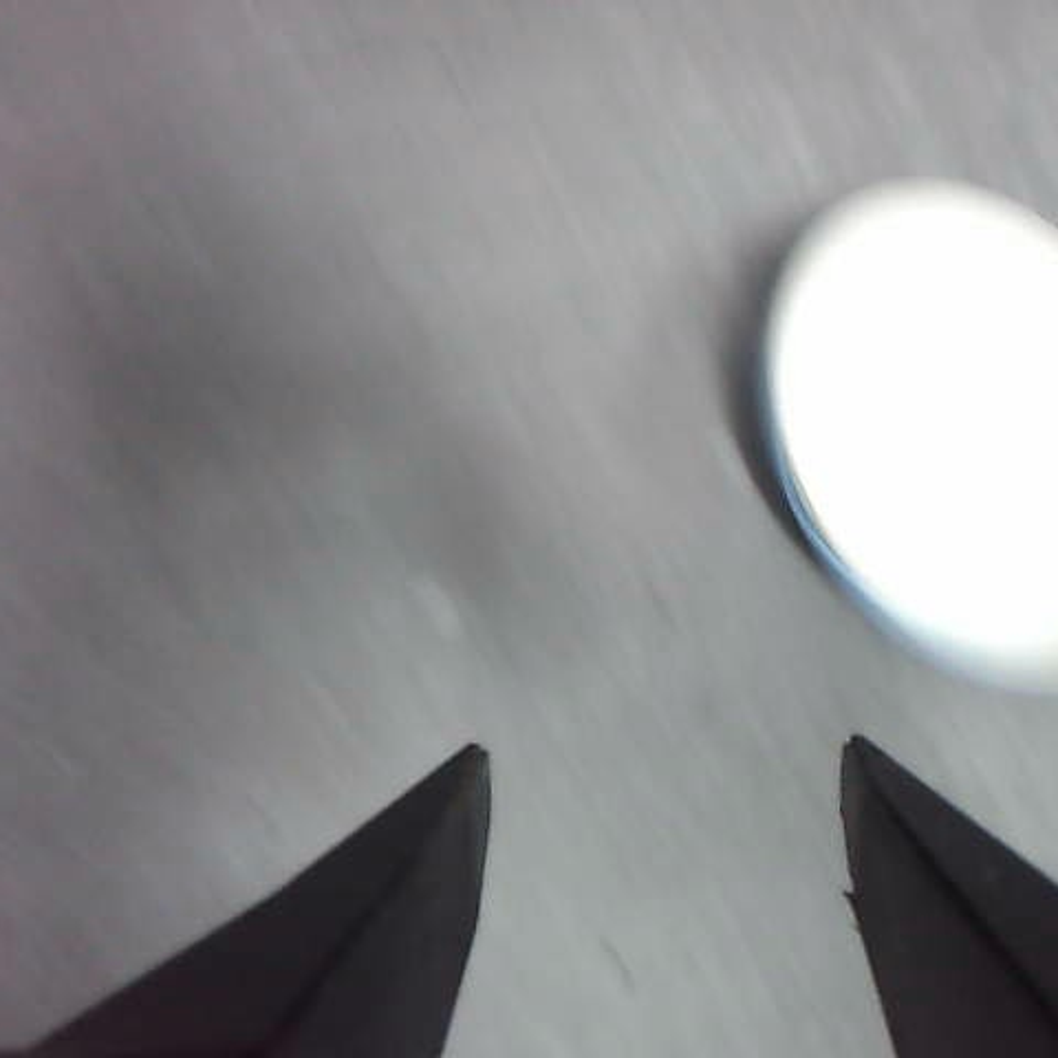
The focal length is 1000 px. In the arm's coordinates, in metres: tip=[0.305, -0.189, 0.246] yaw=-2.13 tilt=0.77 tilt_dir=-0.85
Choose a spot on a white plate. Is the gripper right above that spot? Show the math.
White plate: at (995, 428)
Spot straight below the gripper: (489, 868)
Error right in the picture ≈ 0.204 m
Error up in the picture ≈ 0.182 m
Picture right, in the arm's axes = (cos(yaw), sin(yaw)) = (cos(-2.13), sin(-2.13)) = (-0.531, -0.848)
Picture up, in the arm's axes = (-sin(yaw), cos(yaw)) = (0.848, -0.531)
Move = error right × picture right + error up × picture up = 0.204 × (-0.531, -0.848) + 0.182 × (0.848, -0.531) = (0.046, -0.270) m
Goal = tip + move = (0.305, -0.189) + (0.046, -0.270) = (0.351, -0.459) m
Length of the move = √(0.046² + (-0.270)²) = 0.274 m
Lined up (within 0.02 m)? 0.274 ≥ 0.02, so no
